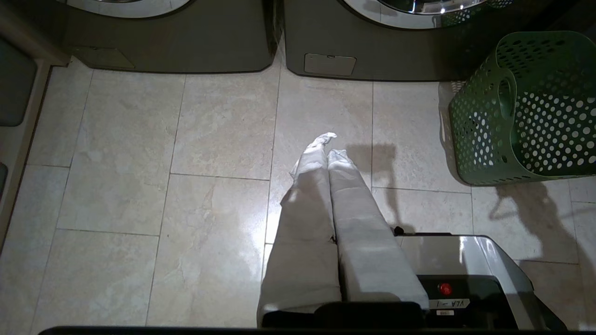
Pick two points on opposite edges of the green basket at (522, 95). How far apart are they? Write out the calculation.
Physical size ≈ 39.5 cm
Endpoints: (521, 32), (524, 180)
Size in pixels = √((524 − 521)² + (180 − 32)²) = 148 px
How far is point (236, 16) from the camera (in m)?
0.819
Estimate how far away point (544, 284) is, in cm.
95.6
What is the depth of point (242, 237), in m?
0.987
